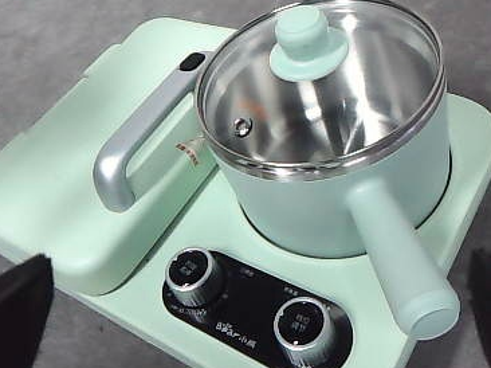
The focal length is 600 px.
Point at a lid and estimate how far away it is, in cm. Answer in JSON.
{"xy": [325, 82], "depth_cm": 37.4}
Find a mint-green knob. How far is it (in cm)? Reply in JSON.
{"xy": [310, 49], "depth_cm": 35.4}
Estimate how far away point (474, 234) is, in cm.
43.1
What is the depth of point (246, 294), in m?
0.381
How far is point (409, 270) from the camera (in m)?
0.295
